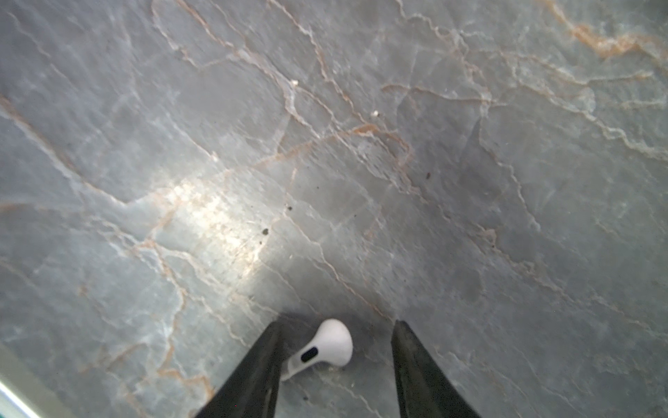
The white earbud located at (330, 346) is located 0.9 centimeters from the end effector's fingertips.
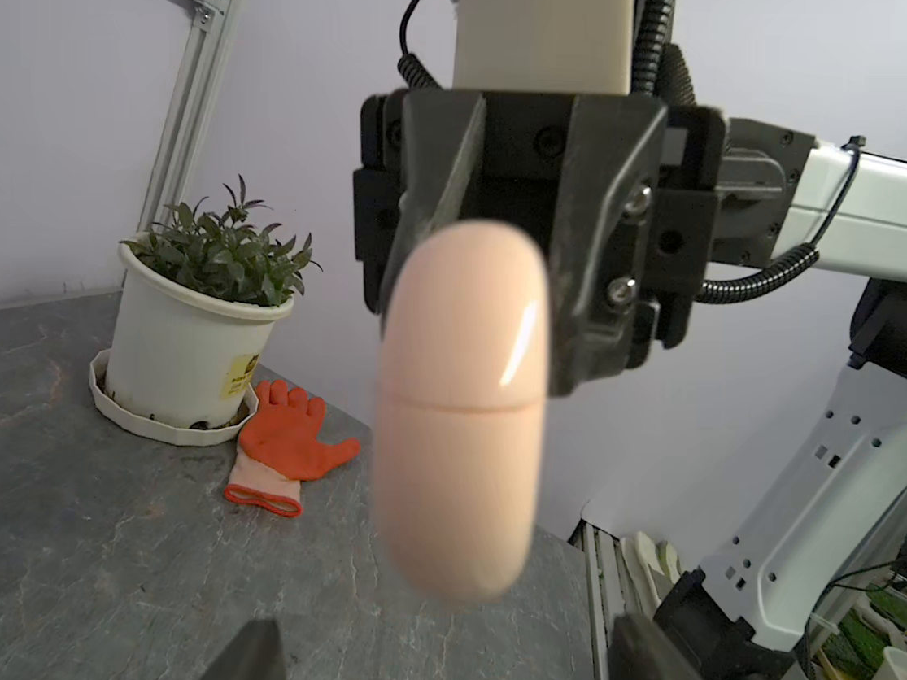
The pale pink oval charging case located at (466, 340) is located 6.2 centimeters from the end effector's fingertips.
